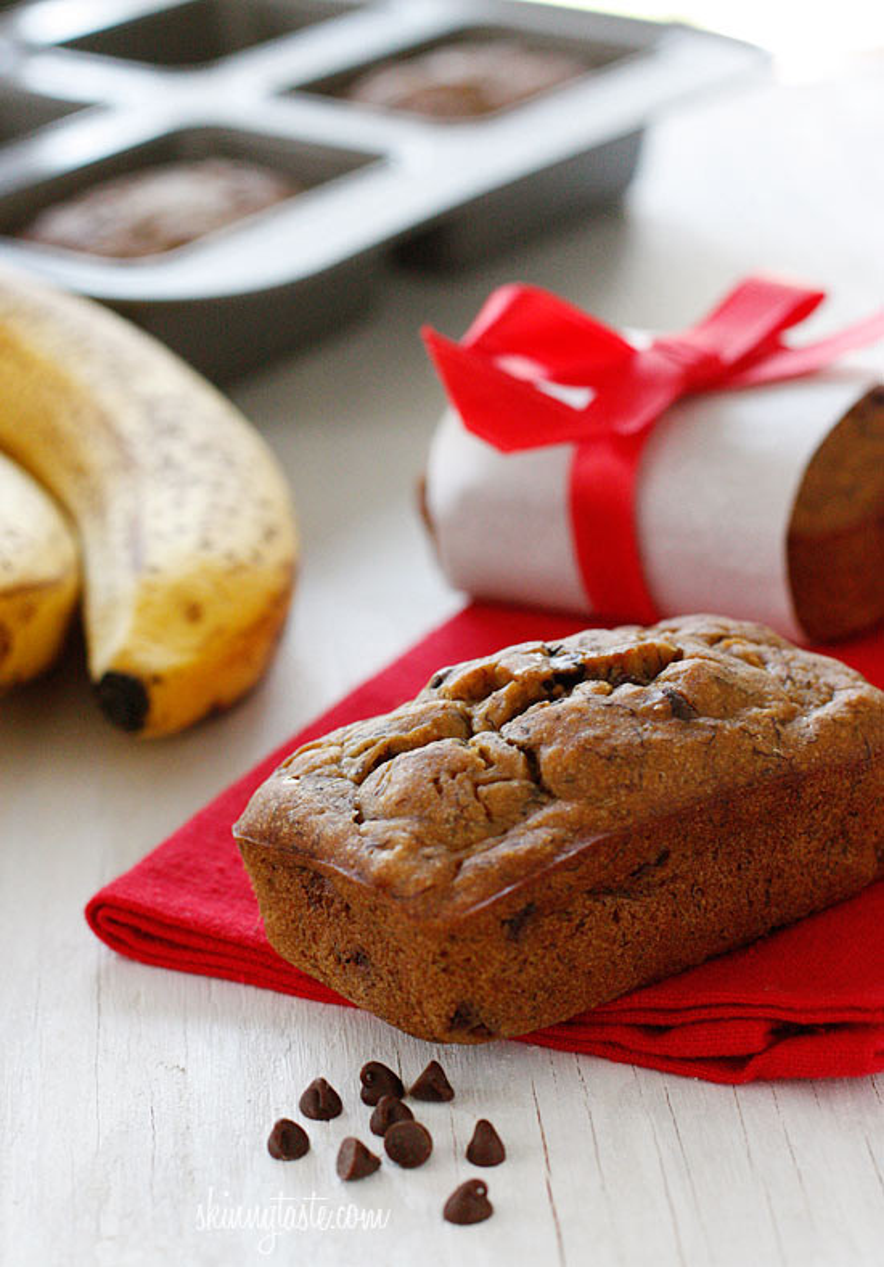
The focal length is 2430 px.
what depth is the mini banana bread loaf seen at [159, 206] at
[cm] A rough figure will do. ~83 cm
